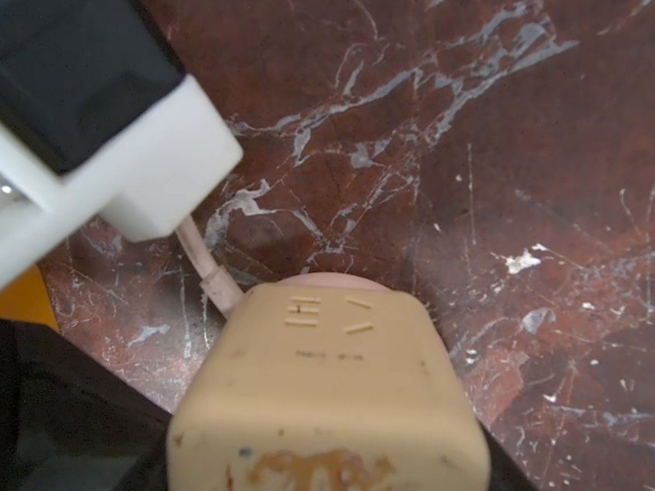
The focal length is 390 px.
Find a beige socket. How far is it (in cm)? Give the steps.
Location: (326, 443)
Opposite edges: (173, 417), (474, 417)
Size in pixels = 474 − 173 = 301 px
True size ≈ 5.4 cm
Distance = focal length × true size ÷ size in pixels = 390 × 5.4 ÷ 301 = 7.0 cm
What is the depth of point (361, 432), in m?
0.065
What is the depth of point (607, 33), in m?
0.129
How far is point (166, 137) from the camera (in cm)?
7.7
